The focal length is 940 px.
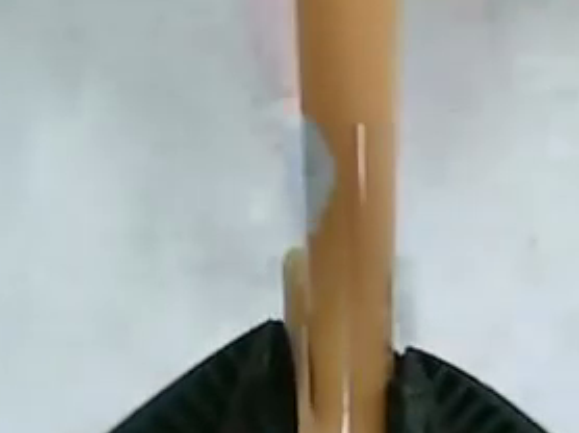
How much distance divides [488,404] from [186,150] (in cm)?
7.7

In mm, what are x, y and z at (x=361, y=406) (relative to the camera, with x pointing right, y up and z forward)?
(9, -24, 120)

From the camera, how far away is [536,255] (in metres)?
0.161

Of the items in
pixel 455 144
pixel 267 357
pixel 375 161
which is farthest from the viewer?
pixel 455 144

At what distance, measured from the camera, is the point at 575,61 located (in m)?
0.142

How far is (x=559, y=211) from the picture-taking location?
6.14 inches

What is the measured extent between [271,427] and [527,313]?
0.068m

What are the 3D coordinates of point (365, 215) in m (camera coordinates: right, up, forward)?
(0.008, 0.000, 0.101)

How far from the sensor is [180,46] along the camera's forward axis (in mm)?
158

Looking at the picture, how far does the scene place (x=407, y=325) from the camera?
0.574ft

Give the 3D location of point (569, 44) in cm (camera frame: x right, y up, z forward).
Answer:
(4.3, 2.6, 14.1)

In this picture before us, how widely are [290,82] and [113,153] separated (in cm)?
3.7

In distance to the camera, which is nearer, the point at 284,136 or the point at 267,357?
the point at 267,357

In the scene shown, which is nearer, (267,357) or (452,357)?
(267,357)

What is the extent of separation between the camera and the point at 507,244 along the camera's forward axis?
16.1 centimetres

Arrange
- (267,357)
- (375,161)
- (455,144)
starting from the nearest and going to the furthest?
(375,161)
(267,357)
(455,144)

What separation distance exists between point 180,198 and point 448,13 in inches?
2.40

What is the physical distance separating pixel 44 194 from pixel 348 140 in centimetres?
9.9

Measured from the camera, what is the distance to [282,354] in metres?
0.123

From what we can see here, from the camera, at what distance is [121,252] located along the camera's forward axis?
7.25 inches

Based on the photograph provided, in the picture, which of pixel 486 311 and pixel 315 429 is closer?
pixel 315 429

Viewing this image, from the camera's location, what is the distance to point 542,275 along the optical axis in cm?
16.3
